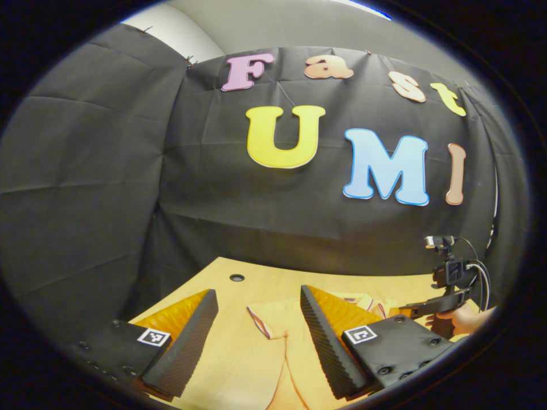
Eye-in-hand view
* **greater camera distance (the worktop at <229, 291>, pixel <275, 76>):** Pixel <275, 76>.
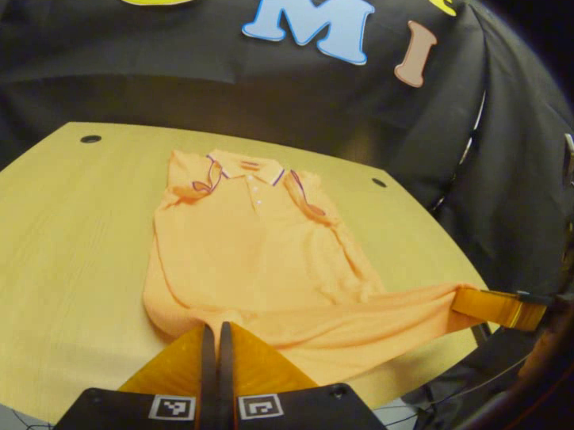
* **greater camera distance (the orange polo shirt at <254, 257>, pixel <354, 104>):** Pixel <354, 104>.
